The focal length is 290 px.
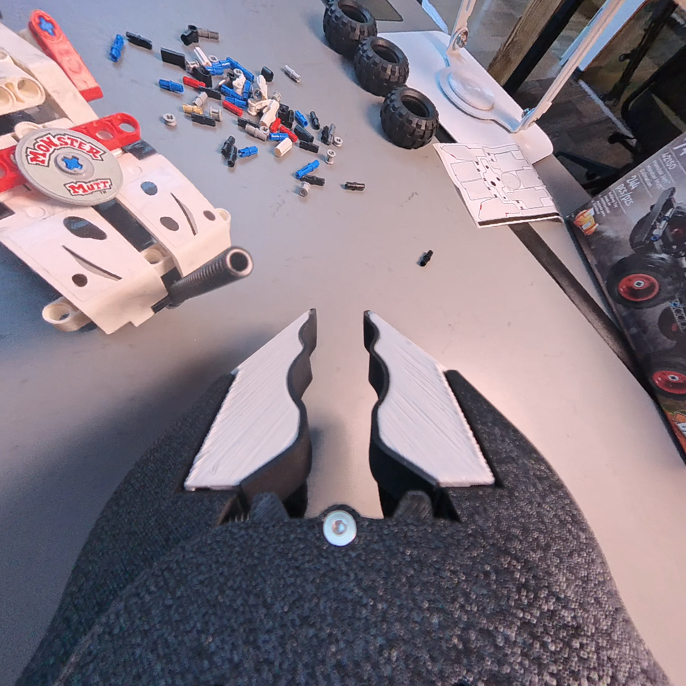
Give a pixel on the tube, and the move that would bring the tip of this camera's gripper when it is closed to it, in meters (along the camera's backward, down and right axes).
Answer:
[211,276], offset (0.060, -0.007, -0.042)

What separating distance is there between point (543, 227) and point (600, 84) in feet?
12.59

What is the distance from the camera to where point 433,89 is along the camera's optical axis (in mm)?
329

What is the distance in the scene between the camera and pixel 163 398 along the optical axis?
0.473 ft

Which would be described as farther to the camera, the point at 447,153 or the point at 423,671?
the point at 447,153

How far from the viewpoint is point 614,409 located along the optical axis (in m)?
0.24

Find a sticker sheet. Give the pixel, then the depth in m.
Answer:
(497, 182), 0.300 m

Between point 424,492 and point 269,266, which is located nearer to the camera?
point 424,492

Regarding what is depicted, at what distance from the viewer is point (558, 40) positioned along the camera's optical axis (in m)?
2.68

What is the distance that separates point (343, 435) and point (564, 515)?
11.8 centimetres

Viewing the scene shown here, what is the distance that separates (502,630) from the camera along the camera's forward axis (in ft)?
0.13

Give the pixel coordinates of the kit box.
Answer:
(638, 278)

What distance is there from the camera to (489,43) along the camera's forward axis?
2.23 m

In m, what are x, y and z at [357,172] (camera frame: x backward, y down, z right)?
(-0.246, -0.146, 0.012)

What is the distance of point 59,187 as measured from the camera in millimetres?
82

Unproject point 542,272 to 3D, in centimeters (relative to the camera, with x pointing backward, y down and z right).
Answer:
(-27.7, -6.8, 19.2)

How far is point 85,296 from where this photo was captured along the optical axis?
0.09 m

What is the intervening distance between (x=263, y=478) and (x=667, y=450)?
0.35m

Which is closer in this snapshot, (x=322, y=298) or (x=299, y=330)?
(x=299, y=330)

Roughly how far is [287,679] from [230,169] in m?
0.25
